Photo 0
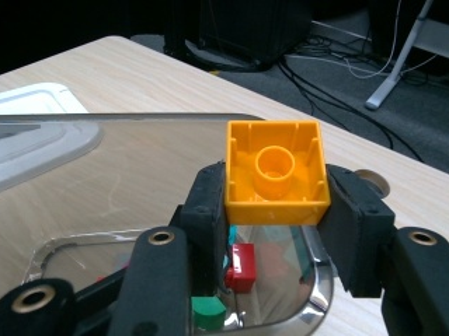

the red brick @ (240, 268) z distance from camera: 25.0 centimeters
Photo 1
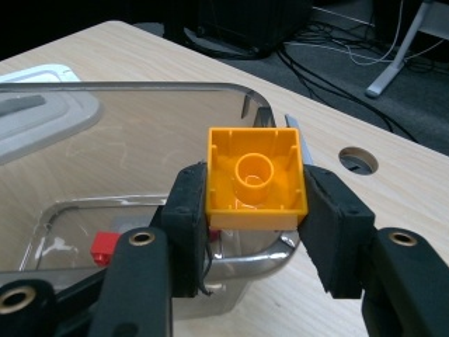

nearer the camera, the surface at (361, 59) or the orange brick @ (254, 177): the orange brick @ (254, 177)
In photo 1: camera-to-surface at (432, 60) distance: 192.2 centimeters
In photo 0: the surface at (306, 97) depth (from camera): 164.7 centimeters
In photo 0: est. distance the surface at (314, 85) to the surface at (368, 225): 180.4 centimeters
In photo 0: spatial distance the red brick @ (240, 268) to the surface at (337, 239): 17.9 centimeters
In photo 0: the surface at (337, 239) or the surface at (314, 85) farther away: the surface at (314, 85)
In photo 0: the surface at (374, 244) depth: 7.2 centimeters
